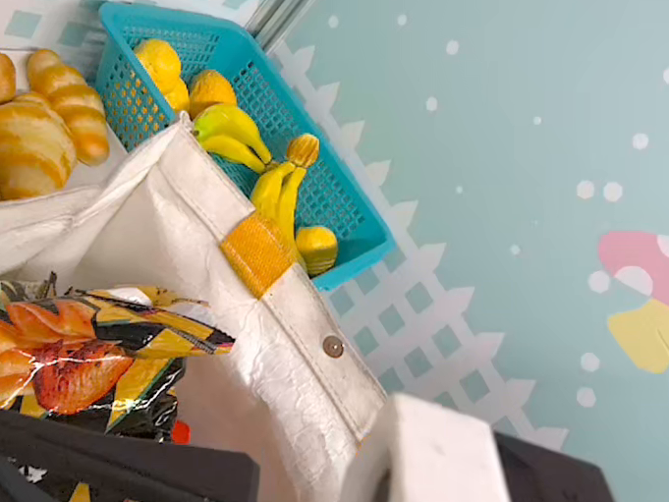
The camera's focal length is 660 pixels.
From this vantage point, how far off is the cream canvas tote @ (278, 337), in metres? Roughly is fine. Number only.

0.40

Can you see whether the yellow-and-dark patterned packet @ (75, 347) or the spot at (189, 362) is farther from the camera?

spot at (189, 362)

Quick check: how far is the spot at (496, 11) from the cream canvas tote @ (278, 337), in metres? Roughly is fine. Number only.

0.50

